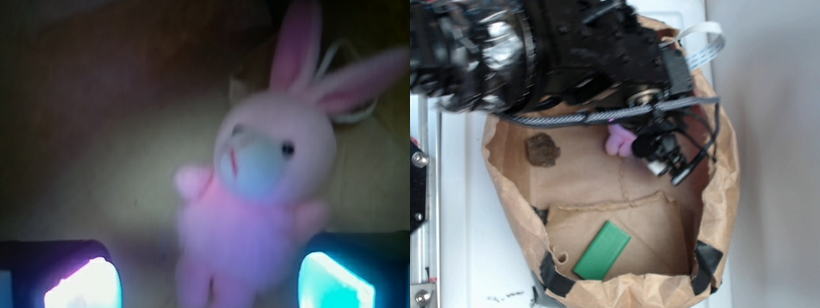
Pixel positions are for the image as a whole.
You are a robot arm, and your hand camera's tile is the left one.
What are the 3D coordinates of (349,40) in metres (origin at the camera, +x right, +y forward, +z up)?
(0.058, 0.101, 0.046)

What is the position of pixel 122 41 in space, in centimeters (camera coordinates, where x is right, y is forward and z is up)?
(-3.5, 10.9, 4.8)

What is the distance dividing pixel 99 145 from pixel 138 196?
0.027m

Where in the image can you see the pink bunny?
(255, 202)

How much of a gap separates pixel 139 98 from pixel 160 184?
37mm

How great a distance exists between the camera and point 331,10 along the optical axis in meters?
0.102

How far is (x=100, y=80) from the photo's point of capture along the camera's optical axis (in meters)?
0.109

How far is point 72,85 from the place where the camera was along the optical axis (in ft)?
0.358

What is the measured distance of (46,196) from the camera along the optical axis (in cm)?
10.5

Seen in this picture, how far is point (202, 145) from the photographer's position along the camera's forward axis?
103 mm

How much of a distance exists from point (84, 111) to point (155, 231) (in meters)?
0.059

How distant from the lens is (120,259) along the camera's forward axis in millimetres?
100

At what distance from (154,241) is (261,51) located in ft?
0.289

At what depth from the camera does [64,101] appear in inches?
4.29

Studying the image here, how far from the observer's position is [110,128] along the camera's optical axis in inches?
4.19
